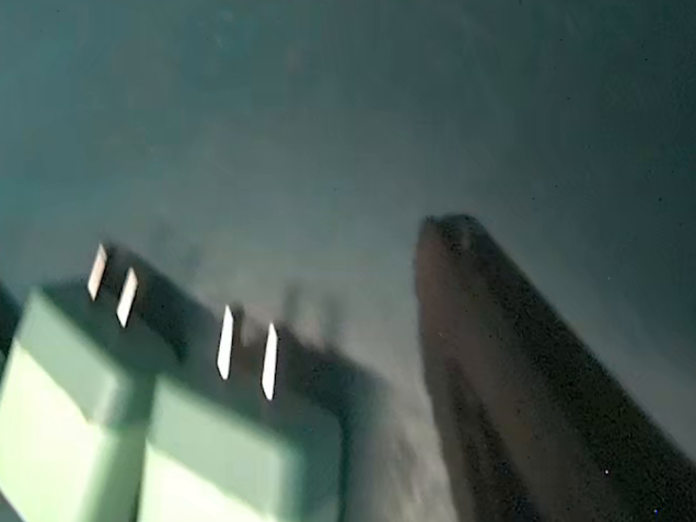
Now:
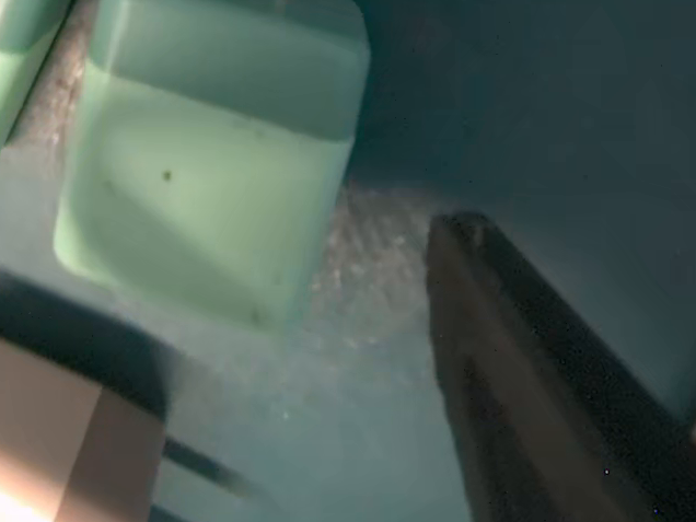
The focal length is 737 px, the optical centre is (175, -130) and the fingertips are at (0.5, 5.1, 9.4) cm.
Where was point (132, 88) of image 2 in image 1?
[166, 464]
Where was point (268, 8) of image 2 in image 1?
[256, 412]
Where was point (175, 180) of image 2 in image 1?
out of view
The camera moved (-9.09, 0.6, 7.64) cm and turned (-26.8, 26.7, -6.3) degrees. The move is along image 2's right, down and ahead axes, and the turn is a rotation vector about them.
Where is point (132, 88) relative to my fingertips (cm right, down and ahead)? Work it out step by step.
Match in image 1: (166, 464)
Lens distortion: small
Without the rotation = (166, 464) rotated by (26.8, -26.7, 6.3) degrees = (-212, 41)
Shift in x = -212 - 132 = -344 px
Pixels from centre = -212 - 175 = -387 px
Depth = (focal length × move right - pixels from centre × move ahead) / shift = (737 × (-9.09) - (-387) × 7.64) / (-344) = (-6699.33 - (-2956.68)) / (-344) = -3742.65 / (-344) = 10.9 cm
Right of the camera ≈ -0.6 cm
Down from the camera ≈ 3.0 cm
From the fingertips = (right, down, depth) - fingertips = (-0.6, 3.0, 10.9) - (0.5, 5.1, 9.4) = (-1.1, -2.1, 1.5) cm
Between the fingers? no
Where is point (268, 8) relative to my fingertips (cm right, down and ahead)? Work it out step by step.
Match in image 1: (256, 412)
Lens distortion: small
Without the rotation = (256, 412) rotated by (26.8, -26.7, 6.3) degrees = (-123, -4)
Shift in x = -123 - 268 = -391 px
Pixels from centre = -123 - 175 = -298 px
Depth = (focal length × move right - pixels from centre × move ahead) / shift = (737 × (-9.09) - (-298) × 7.64) / (-391) = (-6699.33 - (-2276.72)) / (-391) = -4422.61 / (-391) = 11.3 cm
Right of the camera = (x - centre x) × depth / focal length = (268 - 175) × 11.3 / 737 = 1.4 cm
Down from the camera = (y - centre y) × depth / focal length = (8 - (-130)) × 11.3 / 737 = 2.1 cm
From the fingertips = (right, down, depth) - fingertips = (1.4, 2.1, 11.3) - (0.5, 5.1, 9.4) = (0.9, -3.0, 1.9) cm
Between the fingers? no
